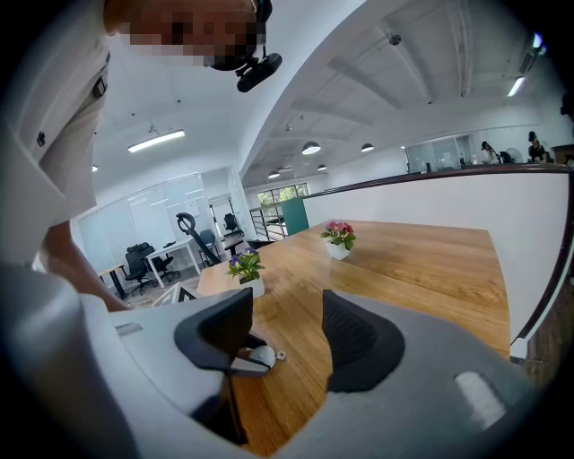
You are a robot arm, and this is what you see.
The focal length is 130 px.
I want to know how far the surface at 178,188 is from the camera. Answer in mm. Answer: 2875 mm
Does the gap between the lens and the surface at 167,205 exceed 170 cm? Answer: yep
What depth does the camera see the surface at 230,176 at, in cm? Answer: 366.8 cm
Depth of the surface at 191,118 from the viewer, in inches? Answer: 89.8 in
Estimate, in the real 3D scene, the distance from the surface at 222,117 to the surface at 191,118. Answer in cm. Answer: 77.3 cm
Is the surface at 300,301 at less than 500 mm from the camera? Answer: yep
